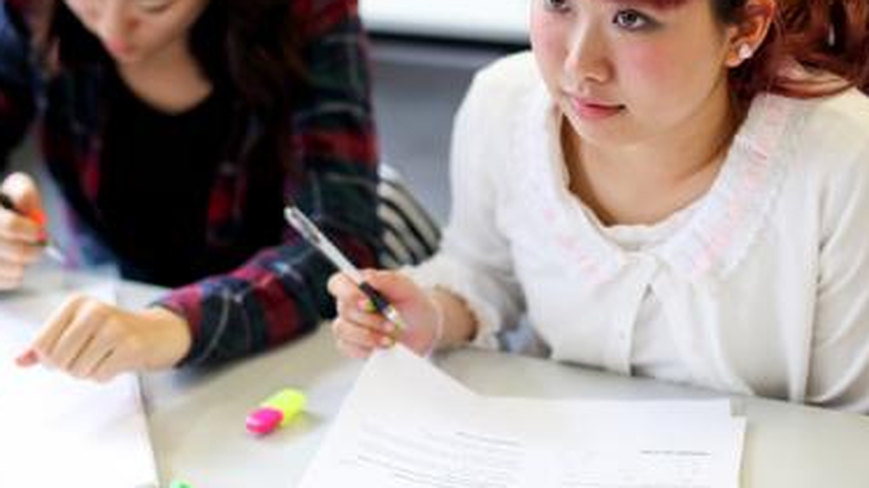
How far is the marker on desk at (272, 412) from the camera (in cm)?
120.9
